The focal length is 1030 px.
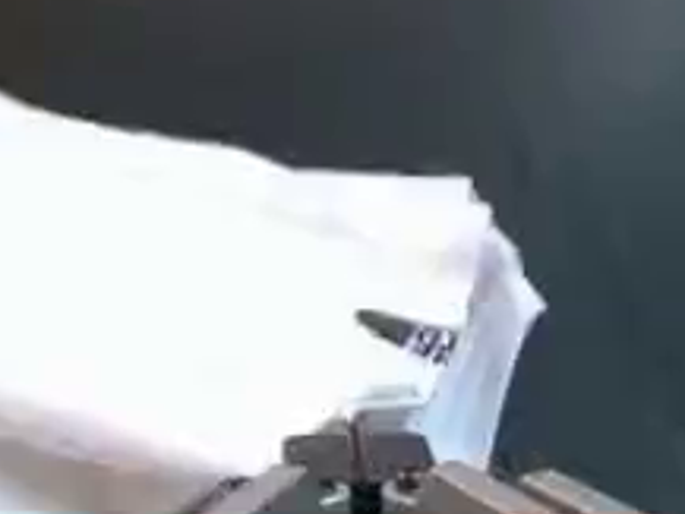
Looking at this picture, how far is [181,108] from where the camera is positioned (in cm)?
35.4

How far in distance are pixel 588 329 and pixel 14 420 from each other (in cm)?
16.1

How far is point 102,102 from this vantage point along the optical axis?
35.2 centimetres

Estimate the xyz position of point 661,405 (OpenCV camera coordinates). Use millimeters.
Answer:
(86, 40, 284)

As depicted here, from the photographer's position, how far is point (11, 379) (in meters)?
0.238

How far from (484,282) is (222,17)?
17.6 cm

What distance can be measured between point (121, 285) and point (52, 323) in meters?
0.022

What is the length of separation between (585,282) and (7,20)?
0.234m

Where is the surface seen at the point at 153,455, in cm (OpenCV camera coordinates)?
(-4.2, 4.3, 22.7)

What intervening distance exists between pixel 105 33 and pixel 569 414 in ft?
0.733

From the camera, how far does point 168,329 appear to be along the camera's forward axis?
25.9 cm

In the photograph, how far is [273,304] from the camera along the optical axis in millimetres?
268

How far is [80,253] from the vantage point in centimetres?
27.7

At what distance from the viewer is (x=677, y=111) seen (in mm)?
389

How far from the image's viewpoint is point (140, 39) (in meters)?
0.383

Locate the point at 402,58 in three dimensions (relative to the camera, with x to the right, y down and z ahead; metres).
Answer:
(0.023, -0.076, 0.393)

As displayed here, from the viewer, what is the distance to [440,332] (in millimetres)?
266

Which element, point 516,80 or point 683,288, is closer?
point 683,288

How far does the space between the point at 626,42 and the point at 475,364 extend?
20.7 cm
